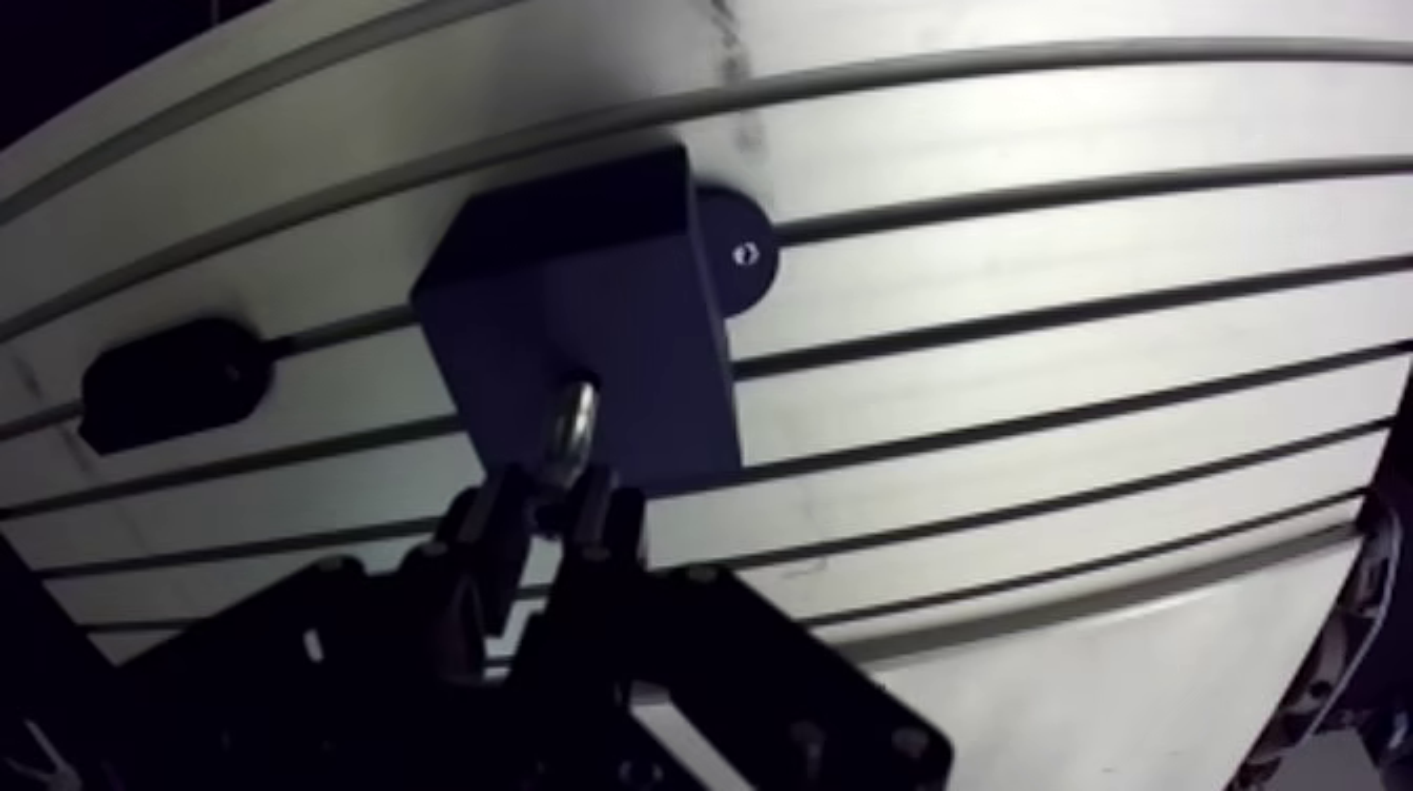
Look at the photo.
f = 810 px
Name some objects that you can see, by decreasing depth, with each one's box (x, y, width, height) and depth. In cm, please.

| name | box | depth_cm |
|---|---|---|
| black plastic part | [78, 318, 195, 136] | 27.5 |
| black plastic part | [696, 187, 84, 131] | 25.4 |
| dark blue box | [412, 147, 328, 341] | 19.5 |

